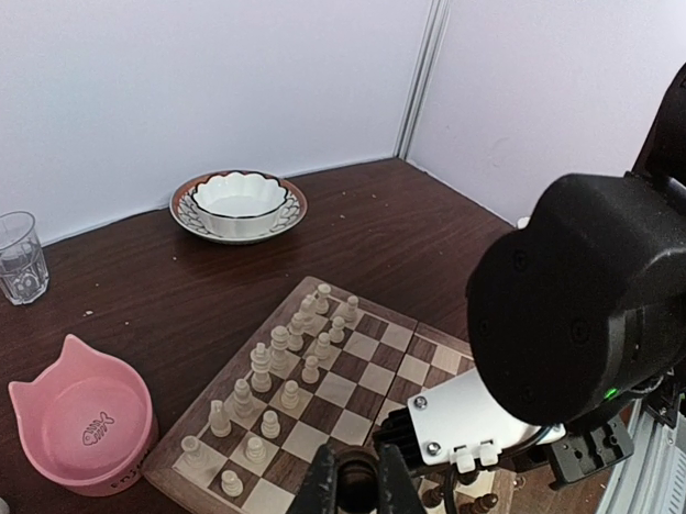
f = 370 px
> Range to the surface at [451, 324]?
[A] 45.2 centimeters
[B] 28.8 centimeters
[A] 45.2 centimeters
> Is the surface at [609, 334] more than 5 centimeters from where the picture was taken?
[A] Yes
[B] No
[A] Yes
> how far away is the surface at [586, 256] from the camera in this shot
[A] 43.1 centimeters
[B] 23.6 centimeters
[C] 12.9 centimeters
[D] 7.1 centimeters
[D] 7.1 centimeters
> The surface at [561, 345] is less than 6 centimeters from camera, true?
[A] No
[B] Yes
[A] No
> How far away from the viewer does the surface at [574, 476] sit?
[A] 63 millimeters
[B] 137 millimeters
[B] 137 millimeters
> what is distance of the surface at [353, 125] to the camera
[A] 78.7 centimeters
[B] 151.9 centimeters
[A] 78.7 centimeters
